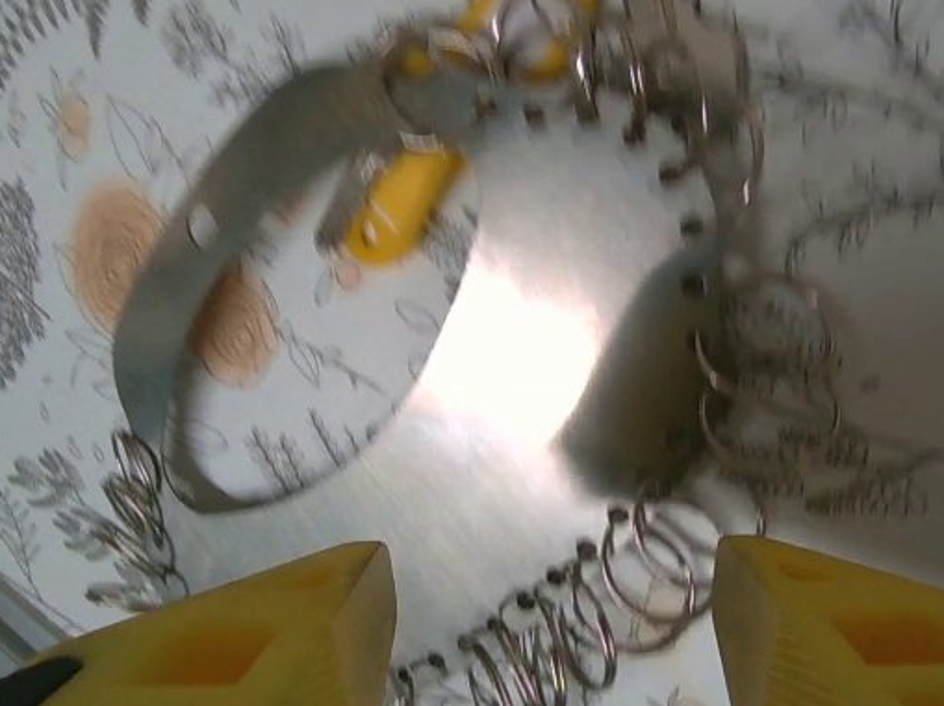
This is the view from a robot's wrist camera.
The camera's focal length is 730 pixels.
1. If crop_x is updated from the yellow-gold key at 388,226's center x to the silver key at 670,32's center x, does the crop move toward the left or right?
right
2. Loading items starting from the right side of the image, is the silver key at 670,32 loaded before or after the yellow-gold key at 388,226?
before
